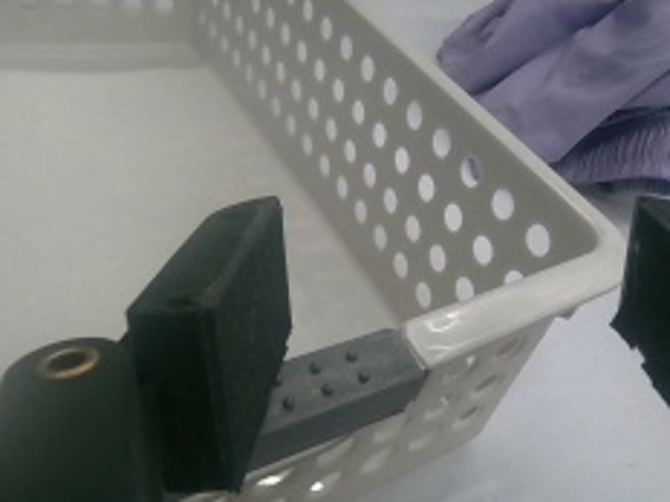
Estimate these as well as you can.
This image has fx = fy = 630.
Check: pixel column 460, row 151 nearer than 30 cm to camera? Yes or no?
Yes
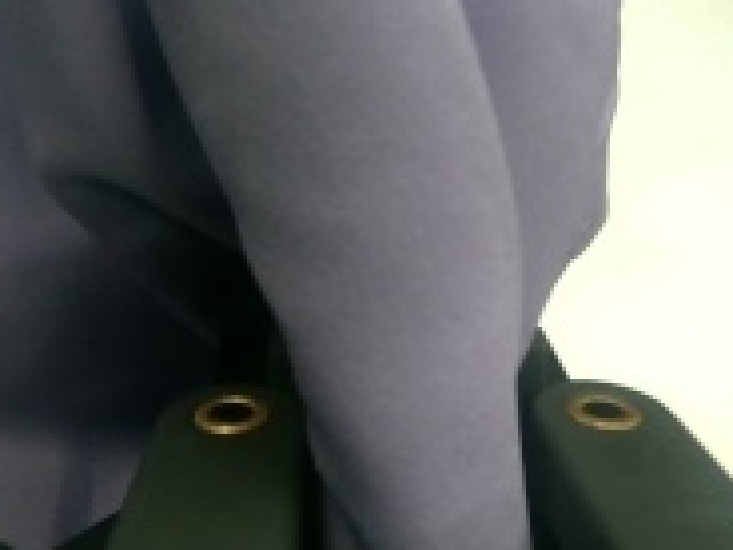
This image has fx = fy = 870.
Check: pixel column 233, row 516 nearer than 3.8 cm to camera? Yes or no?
No
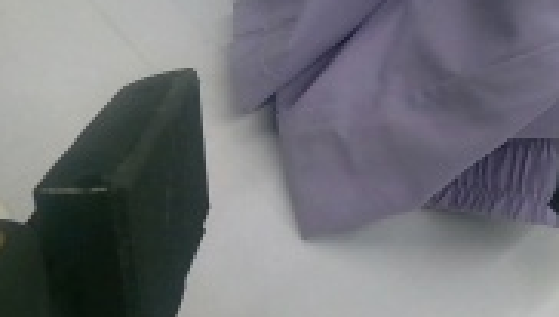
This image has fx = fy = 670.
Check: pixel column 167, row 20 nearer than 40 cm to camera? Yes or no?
Yes
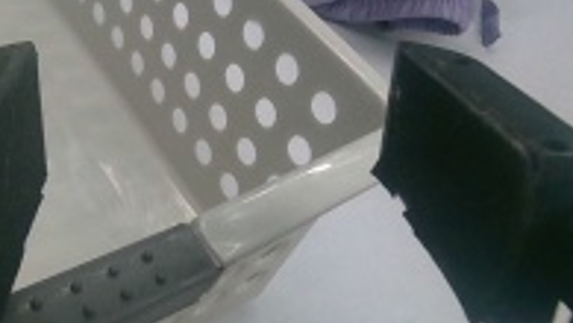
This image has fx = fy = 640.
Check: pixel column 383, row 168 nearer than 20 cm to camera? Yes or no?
Yes
